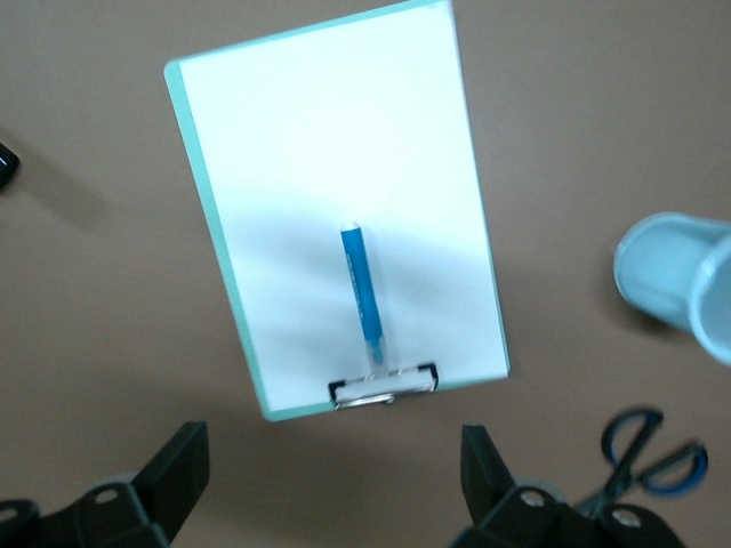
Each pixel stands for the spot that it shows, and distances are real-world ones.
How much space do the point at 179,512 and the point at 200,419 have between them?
0.296m

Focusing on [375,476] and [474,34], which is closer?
[474,34]

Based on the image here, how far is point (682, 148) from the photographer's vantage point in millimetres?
342

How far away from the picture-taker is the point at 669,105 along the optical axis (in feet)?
1.102

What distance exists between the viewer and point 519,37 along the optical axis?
12.98 inches

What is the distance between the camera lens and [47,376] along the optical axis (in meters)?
0.395

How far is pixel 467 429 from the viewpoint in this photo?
0.467 feet

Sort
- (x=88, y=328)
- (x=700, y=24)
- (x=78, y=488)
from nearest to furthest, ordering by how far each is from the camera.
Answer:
(x=700, y=24) < (x=88, y=328) < (x=78, y=488)

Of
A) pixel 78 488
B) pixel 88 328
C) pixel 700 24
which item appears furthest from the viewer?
pixel 78 488

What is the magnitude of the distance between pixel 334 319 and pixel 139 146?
210 mm

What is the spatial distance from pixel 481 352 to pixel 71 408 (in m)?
0.373

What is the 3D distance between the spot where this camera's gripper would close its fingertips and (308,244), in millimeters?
221

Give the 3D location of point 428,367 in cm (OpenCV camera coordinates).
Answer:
(5.2, 7.8, 37.9)

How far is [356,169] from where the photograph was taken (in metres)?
0.351

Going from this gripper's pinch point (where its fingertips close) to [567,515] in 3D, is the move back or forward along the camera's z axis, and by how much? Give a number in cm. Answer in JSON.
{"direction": "back", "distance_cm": 6.0}

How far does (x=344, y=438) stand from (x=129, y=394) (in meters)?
0.198

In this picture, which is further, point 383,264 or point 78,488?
point 78,488

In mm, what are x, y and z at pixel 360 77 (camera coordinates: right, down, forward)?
(-6, -153, 338)

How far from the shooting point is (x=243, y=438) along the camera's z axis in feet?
1.320

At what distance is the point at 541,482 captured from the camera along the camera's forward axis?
0.403 metres

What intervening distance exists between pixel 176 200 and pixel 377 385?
9.00 inches

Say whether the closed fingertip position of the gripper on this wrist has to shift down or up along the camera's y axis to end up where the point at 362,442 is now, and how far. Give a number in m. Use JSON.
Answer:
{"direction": "down", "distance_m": 0.091}

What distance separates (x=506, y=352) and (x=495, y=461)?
26.7cm

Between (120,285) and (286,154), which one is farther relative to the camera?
(120,285)

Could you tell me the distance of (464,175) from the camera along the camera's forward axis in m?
0.350

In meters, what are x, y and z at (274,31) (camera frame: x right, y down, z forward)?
(-0.071, -0.186, 0.334)

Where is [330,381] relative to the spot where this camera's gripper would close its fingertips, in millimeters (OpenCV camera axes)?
(-22, 33, 223)
